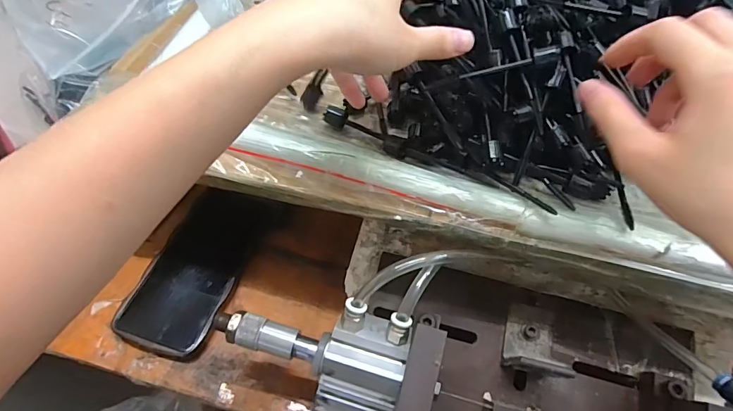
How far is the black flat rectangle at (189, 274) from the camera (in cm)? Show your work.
Endpoints: (234, 192), (147, 350)
Real size ≈ 16.7 cm
Apparent size = √((234 - 147)² + (350 - 192)²) = 180 px
Focal length ≈ 430 px
Depth = focal length × real size / apparent size = 430 × 16.7 / 180 = 39.9 cm
